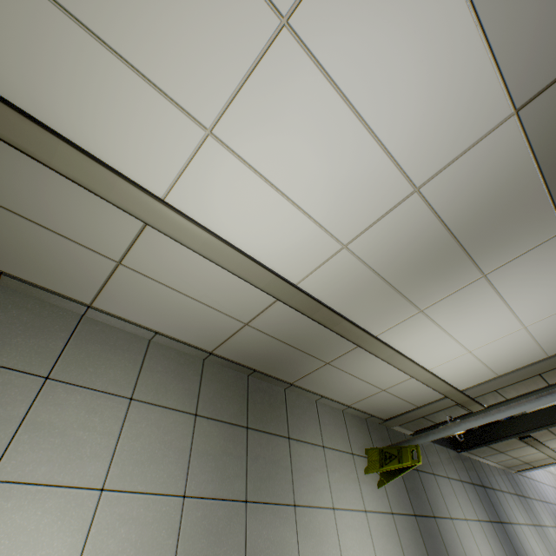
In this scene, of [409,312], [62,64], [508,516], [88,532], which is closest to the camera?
[62,64]

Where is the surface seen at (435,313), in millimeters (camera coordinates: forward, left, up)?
(2287, -1297, -289)

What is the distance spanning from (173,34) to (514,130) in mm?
1574

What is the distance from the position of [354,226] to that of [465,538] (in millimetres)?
4774

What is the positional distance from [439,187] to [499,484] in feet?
24.1

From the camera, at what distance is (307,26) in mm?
1039

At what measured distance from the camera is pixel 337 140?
1.32m

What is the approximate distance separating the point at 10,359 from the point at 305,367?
2183mm

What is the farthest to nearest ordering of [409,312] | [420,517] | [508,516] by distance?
[508,516], [420,517], [409,312]

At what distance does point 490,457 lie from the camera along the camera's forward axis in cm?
572

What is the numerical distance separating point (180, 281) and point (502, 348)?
308 centimetres

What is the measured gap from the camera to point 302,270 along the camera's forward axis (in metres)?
1.87

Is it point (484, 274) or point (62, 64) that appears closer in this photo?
point (62, 64)

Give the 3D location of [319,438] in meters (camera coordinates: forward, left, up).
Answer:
(2.92, -0.43, -1.68)

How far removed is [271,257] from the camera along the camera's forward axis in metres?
1.78

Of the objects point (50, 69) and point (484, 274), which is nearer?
point (50, 69)

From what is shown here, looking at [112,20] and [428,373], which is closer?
[112,20]

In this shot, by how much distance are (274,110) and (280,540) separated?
2.77m

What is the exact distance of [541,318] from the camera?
2438 mm

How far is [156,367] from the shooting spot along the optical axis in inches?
84.6

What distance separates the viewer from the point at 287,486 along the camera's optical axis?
2.32 meters

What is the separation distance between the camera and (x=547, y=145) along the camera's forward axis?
1.40 meters

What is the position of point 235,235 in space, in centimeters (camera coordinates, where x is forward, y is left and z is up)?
(165, 25, 25)
